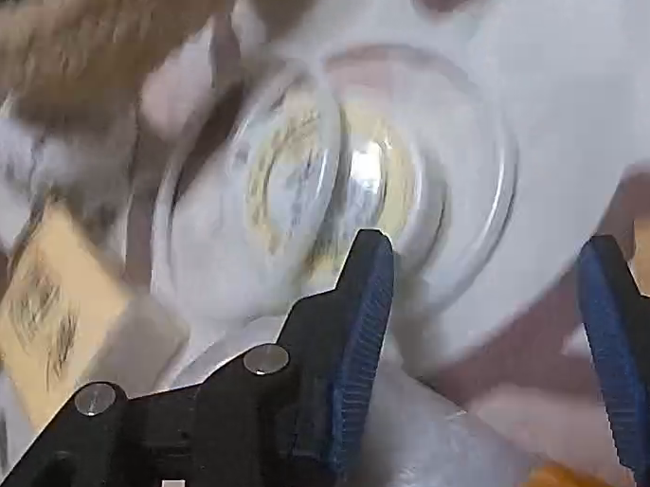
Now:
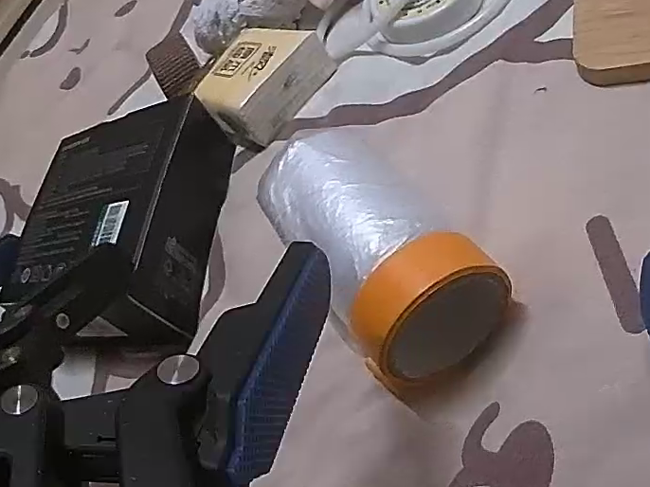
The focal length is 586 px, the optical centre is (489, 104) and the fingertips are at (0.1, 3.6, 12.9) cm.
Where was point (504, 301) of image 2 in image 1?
out of view
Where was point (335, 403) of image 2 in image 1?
out of view
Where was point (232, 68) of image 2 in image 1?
[27, 326]
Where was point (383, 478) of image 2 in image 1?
out of view
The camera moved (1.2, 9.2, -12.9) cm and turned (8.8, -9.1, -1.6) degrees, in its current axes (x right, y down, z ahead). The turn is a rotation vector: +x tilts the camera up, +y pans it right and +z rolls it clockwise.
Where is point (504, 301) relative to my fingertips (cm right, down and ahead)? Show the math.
Match in image 1: out of view, so can't triangulate
Depth: about 14.5 cm
Right of the camera: about 0.4 cm
Down from the camera: about 5.1 cm
From the fingertips = (right, down, depth) - fingertips = (0.4, 5.1, 14.5) - (0.1, 3.6, 12.9) = (0.3, 1.5, 1.6) cm
Between the fingers? maybe
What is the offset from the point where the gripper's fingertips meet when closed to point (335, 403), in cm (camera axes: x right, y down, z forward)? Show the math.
Match in image 1: out of view, so can't triangulate
Depth: about 14.9 cm
Right of the camera: about -4.4 cm
Down from the camera: about 8.6 cm
From the fingertips = (right, down, depth) - fingertips = (-4.4, 8.6, 14.9) - (0.1, 3.6, 12.9) = (-4.5, 5.0, 2.0) cm
Between the fingers? no
